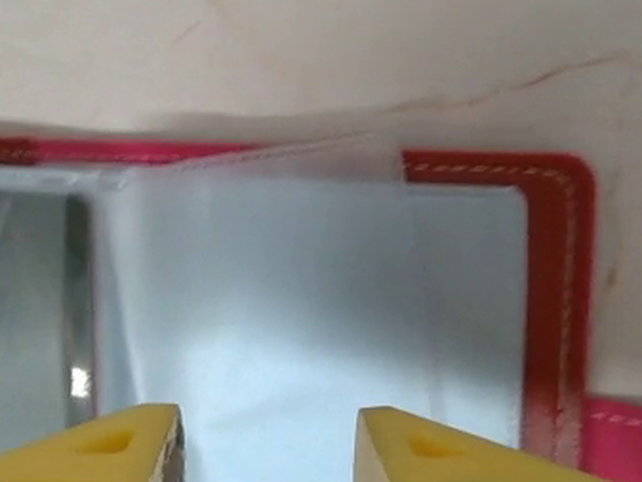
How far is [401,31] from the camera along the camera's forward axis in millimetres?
125

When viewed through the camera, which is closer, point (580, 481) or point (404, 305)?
point (580, 481)

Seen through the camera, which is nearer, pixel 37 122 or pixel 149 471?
pixel 149 471

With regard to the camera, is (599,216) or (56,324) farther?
(56,324)

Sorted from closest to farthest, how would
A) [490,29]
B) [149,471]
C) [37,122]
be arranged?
[149,471] → [490,29] → [37,122]

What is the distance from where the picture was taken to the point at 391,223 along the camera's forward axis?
13.1cm

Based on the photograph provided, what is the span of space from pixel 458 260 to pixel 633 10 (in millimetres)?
49

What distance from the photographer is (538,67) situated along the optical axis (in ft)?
0.40

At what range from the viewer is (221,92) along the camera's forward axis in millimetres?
134

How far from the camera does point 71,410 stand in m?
0.15

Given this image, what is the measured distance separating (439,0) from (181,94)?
1.91 inches

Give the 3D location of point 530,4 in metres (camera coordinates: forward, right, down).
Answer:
(0.120, 0.034, -0.038)

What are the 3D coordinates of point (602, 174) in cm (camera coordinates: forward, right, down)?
(12.4, 4.5, -1.1)

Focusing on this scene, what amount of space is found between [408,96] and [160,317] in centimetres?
6.2

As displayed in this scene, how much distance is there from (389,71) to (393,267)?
34 mm

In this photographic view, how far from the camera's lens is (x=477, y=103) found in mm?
125

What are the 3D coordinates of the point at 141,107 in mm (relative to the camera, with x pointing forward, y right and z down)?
(138, -34, -25)

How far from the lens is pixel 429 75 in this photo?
0.13m

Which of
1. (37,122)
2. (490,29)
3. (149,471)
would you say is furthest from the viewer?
(37,122)

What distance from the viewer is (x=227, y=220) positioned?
137mm

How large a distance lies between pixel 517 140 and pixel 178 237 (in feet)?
0.20

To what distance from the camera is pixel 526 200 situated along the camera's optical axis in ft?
0.41

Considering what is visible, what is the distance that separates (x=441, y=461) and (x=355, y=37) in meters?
0.07
